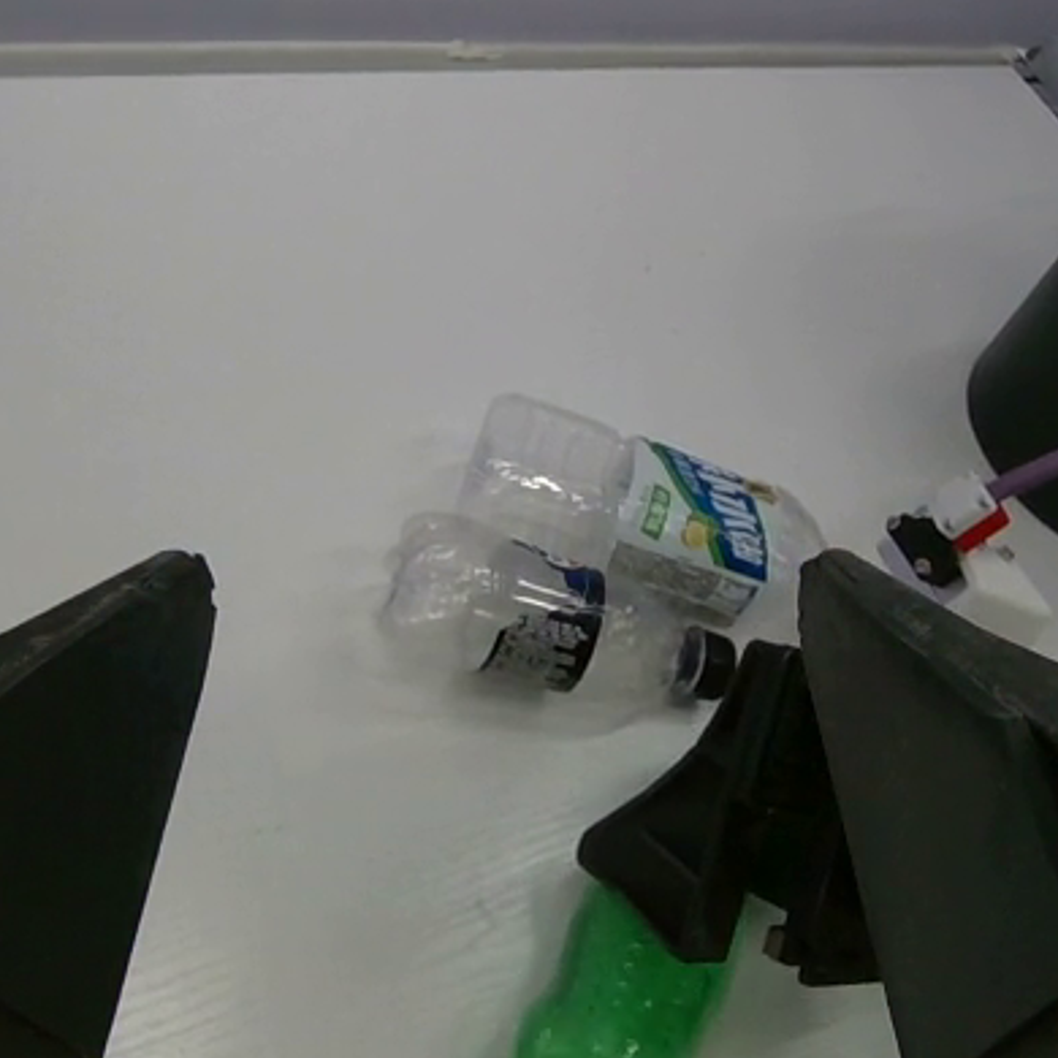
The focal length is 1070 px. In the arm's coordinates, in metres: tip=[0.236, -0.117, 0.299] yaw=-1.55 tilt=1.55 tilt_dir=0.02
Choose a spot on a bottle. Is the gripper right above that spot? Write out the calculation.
Bottle: at (628, 505)
Where the gripper would land: (340, 985)
Error right in the image: about 0.098 m
Error up in the image: about 0.180 m
Image right, in the arm's axes = (cos(yaw), sin(yaw)) = (cos(-1.55), sin(-1.55)) = (0.021, -1.000)
Image up, in the arm's axes = (-sin(yaw), cos(yaw)) = (1.000, 0.021)
Move = error right * image right + error up * image up = 0.098 * (0.021, -1.000) + 0.180 * (1.000, 0.021) = (0.182, -0.094) m
Goal = tip + move = (0.236, -0.117) + (0.182, -0.094) = (0.418, -0.211) m
Distance to move = sqrt(0.182^2 + (-0.094)^2) = 0.205 m
Lined up (within 0.02 m)? 0.205 >= 0.02, so no
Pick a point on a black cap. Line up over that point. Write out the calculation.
Black cap: at (706, 655)
Where the gripper would land: (340, 985)
Error right in the image: about 0.140 m
Error up in the image: about 0.129 m
Image right, in the arm's axes = (cos(yaw), sin(yaw)) = (cos(-1.55), sin(-1.55)) = (0.021, -1.000)
Image up, in the arm's axes = (-sin(yaw), cos(yaw)) = (1.000, 0.021)
Move = error right * image right + error up * image up = 0.140 * (0.021, -1.000) + 0.129 * (1.000, 0.021) = (0.132, -0.137) m
Goal = tip + move = (0.236, -0.117) + (0.132, -0.137) = (0.368, -0.254) m
Distance to move = sqrt(0.132^2 + (-0.137)^2) = 0.190 m
Lined up before moving (within 0.02 m)? 0.190 >= 0.02, so no
